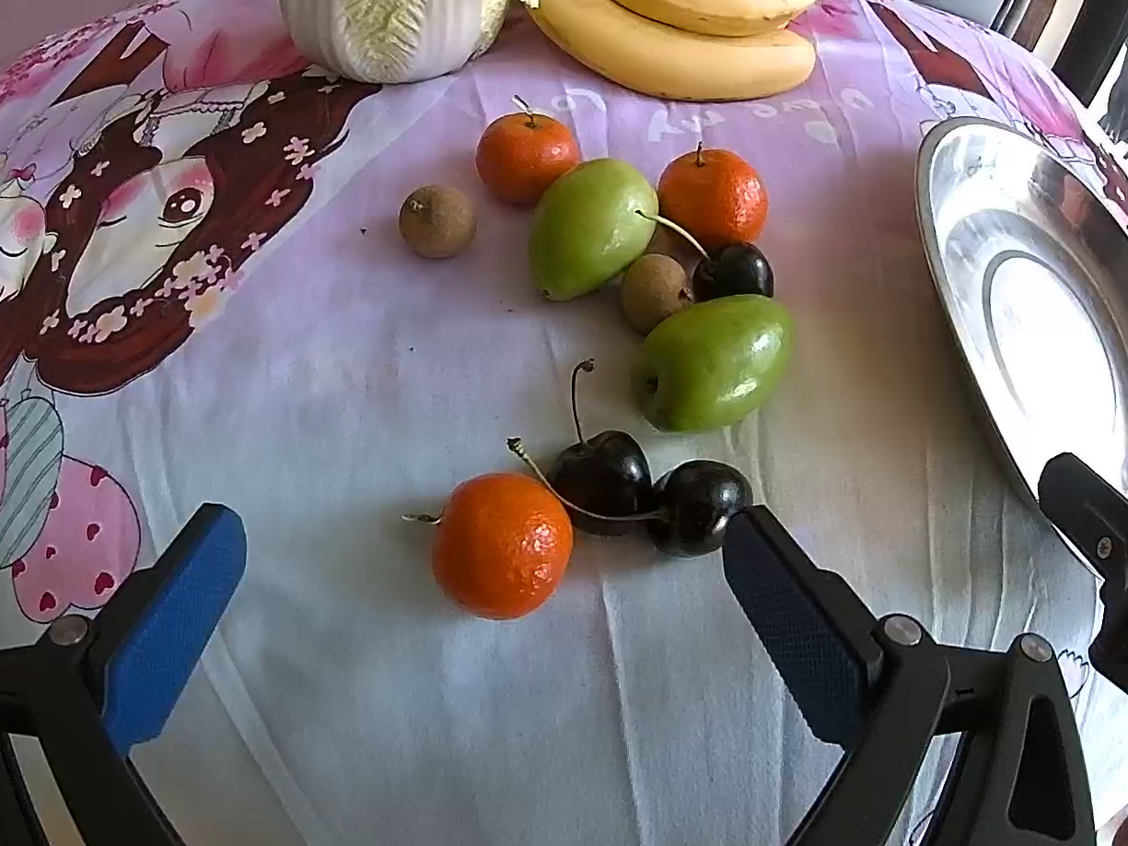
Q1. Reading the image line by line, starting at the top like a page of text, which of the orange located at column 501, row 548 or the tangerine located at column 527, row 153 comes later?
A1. the orange

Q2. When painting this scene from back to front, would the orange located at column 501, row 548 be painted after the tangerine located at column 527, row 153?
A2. yes

